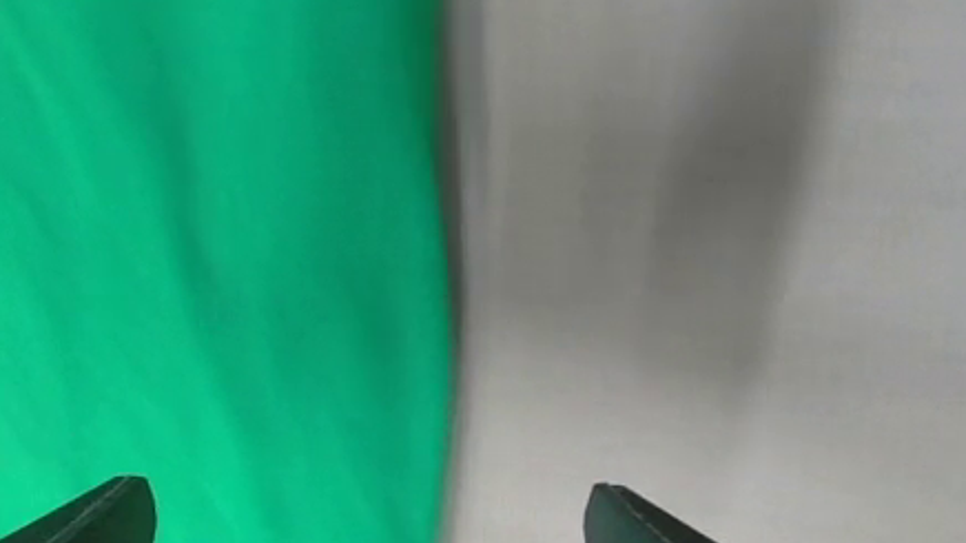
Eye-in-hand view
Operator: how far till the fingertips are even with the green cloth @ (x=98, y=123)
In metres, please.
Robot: ~0.083 metres
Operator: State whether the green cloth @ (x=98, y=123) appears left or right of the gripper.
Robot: left
